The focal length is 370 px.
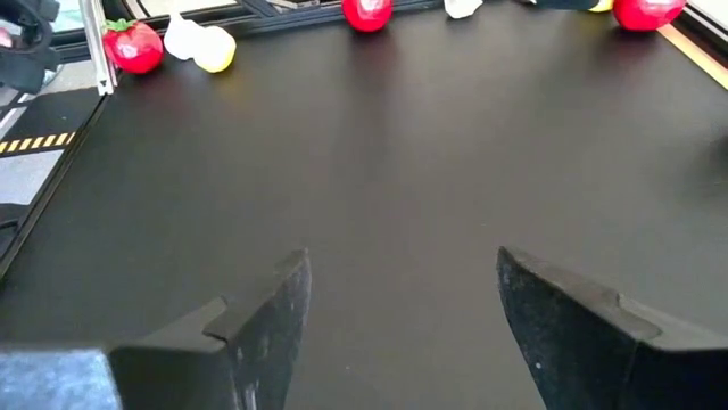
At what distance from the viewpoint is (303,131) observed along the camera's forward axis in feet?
1.307

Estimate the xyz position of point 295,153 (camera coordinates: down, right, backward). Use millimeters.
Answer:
(-52, -69, -379)

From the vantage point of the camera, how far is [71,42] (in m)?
0.573

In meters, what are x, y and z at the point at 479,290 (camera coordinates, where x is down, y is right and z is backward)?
(0.064, 0.085, -0.267)

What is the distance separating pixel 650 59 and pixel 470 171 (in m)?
0.263

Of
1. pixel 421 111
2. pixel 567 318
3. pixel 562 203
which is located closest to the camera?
pixel 567 318

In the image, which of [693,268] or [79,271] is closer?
[693,268]

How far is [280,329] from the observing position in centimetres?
7.7

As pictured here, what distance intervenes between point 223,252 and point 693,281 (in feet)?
1.162

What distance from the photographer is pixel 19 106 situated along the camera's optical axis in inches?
19.73

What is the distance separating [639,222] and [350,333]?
239 millimetres

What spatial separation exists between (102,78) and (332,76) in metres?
0.317

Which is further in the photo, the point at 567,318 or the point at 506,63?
the point at 506,63

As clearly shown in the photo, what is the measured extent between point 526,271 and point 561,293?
0.013 meters

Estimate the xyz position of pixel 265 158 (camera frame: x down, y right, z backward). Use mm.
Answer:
(-46, -99, -378)

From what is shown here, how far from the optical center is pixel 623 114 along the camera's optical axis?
357mm

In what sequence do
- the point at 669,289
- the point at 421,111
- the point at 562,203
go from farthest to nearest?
1. the point at 421,111
2. the point at 562,203
3. the point at 669,289

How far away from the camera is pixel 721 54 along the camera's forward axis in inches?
15.19

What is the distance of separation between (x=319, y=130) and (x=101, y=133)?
27.3 cm

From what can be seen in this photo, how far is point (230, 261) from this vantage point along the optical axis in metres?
0.307

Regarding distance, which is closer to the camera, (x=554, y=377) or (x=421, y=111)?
(x=554, y=377)

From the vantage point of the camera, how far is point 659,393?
52 millimetres

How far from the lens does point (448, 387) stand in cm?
23.1
